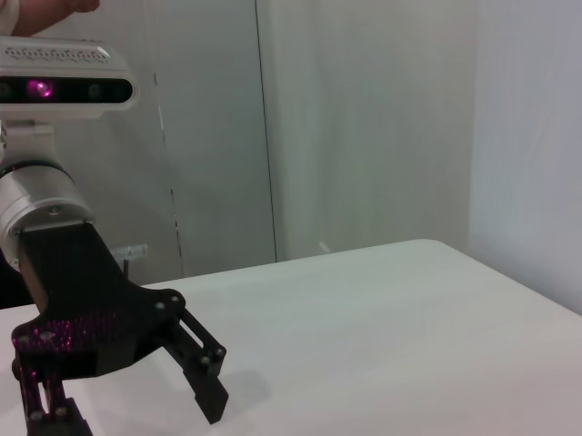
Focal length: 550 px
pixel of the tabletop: (364, 319)
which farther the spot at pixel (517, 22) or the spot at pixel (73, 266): the spot at pixel (517, 22)
